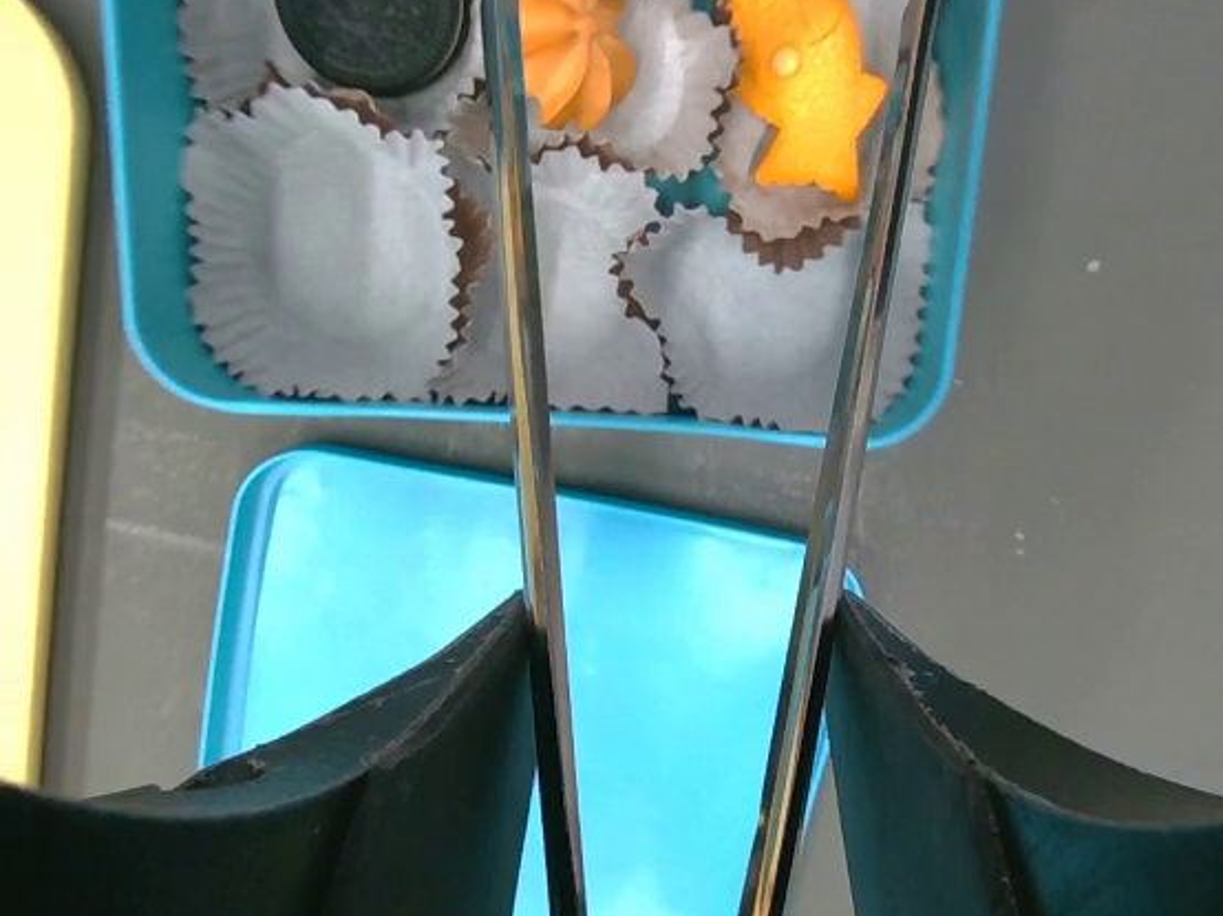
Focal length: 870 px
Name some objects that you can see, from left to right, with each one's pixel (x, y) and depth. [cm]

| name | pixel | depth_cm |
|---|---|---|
| white paper baking cup | [325, 248] | 23.2 |
| white paper baking cup | [599, 356] | 22.5 |
| white paper baking cup | [745, 341] | 22.8 |

